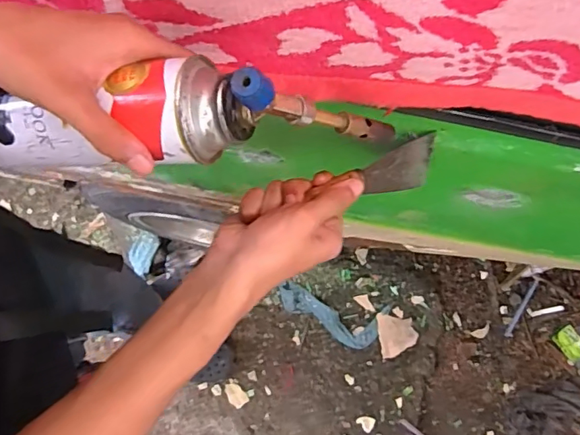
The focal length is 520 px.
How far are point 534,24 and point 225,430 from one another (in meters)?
1.183

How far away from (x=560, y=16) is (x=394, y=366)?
3.571 feet

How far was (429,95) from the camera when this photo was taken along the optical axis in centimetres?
38.3

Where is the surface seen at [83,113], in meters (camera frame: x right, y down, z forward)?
(-0.114, -0.059, 0.295)

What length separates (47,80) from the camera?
28.9 cm

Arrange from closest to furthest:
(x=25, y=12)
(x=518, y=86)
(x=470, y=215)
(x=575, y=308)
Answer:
1. (x=25, y=12)
2. (x=518, y=86)
3. (x=470, y=215)
4. (x=575, y=308)

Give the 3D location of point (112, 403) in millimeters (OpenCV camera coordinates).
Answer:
(-119, 126, 360)

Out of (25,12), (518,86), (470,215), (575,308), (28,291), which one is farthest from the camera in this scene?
(575,308)

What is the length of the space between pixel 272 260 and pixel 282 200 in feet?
0.172

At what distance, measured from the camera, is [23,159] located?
346 mm

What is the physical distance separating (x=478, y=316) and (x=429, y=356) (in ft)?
0.552

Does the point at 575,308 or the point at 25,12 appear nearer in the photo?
the point at 25,12

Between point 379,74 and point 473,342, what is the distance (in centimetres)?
106.6

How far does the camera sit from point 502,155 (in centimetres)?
43.9

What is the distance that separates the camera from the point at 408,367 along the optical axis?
4.122ft

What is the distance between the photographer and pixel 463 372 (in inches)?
49.82

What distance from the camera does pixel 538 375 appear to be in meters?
1.253

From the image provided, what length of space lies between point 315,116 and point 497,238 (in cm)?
45.0

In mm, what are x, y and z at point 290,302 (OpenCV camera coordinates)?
(4, 212, 1305)

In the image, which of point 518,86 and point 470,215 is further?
point 470,215

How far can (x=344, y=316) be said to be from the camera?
1.290m

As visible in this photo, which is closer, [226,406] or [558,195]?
[558,195]

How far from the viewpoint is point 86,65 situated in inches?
11.92
